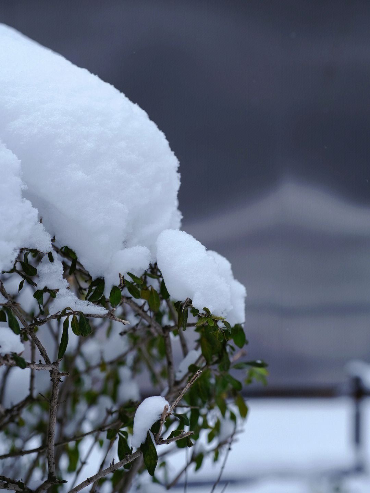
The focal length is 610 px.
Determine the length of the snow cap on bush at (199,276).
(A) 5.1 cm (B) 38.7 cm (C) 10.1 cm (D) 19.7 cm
(C)

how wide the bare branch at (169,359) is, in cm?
0.7 cm

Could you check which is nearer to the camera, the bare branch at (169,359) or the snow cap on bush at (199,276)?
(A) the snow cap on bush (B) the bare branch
(A)

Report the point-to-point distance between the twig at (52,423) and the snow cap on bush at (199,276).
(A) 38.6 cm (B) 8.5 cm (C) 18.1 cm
(C)

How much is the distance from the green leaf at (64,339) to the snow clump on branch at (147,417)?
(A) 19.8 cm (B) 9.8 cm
(B)

